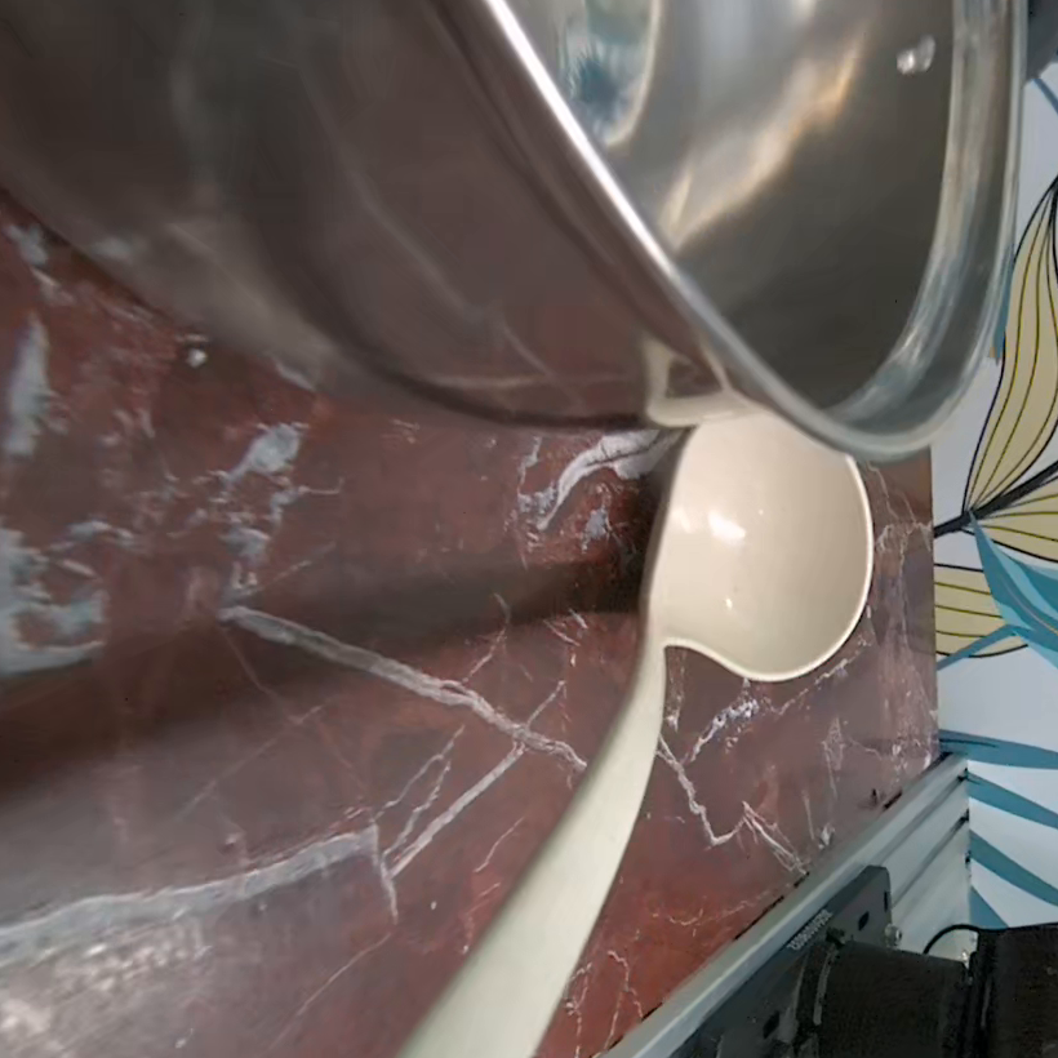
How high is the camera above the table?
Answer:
It's 16.1 cm up.
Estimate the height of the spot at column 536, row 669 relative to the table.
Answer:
It's 0.0 cm up.
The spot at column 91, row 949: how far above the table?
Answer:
Its height is 0.0 cm.
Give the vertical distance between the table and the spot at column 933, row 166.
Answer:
Its height is 10.4 cm.
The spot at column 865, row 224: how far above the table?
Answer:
Its height is 9.0 cm.
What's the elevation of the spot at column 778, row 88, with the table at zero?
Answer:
It's 6.4 cm up.
